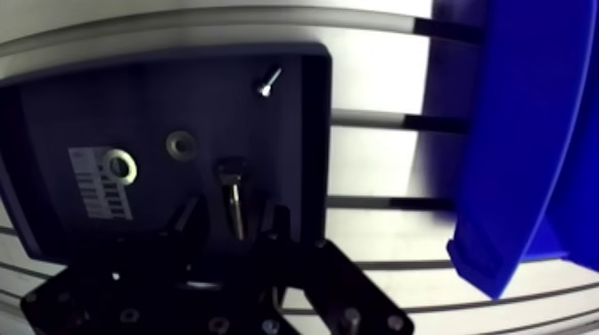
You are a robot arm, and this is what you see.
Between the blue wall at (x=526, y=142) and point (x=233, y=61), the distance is 13.2 centimeters.
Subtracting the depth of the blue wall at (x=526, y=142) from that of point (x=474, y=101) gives 4.6 centimeters.
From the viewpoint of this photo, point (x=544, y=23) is 9.4 centimeters away.
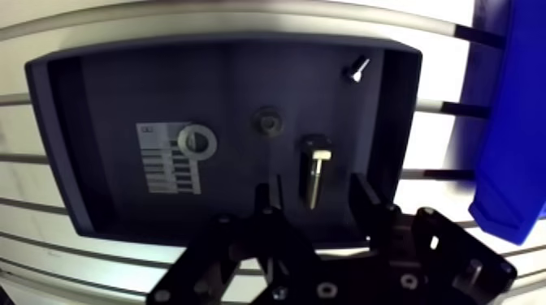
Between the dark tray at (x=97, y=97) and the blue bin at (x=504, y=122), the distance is 25.6 centimeters.
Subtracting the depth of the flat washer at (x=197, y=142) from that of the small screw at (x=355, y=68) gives -2.8 centimeters.
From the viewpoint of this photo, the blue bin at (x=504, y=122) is 15.6 centimeters away.
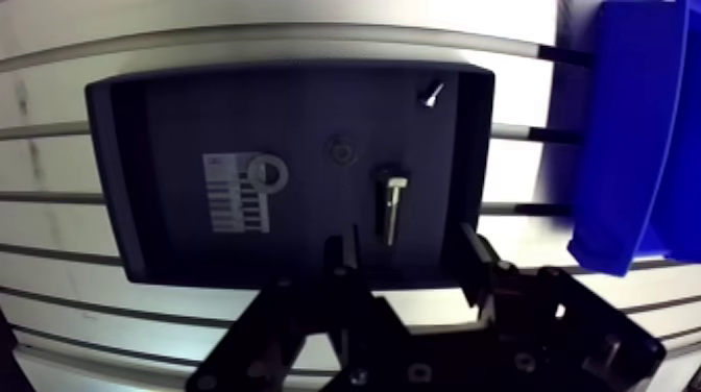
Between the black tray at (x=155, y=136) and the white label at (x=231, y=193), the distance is 5.6 centimeters.
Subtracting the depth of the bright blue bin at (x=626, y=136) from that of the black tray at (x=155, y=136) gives 4.2 centimeters.
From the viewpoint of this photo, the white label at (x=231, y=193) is 22.7 centimeters away.
